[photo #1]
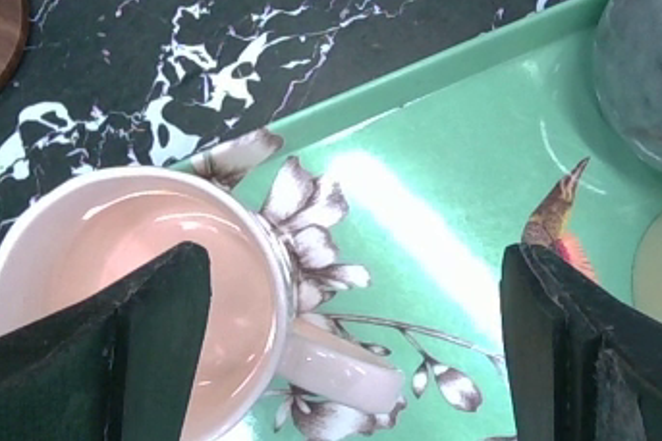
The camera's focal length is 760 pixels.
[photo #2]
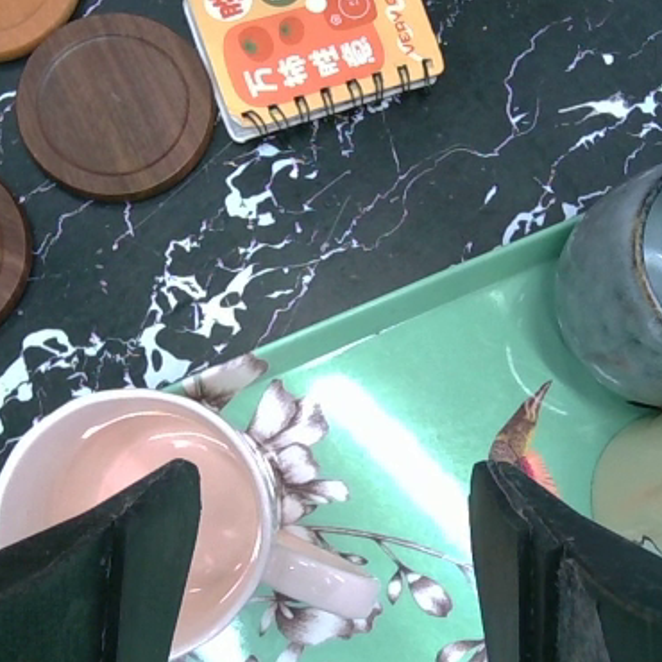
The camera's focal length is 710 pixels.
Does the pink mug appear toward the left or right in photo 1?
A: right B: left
B: left
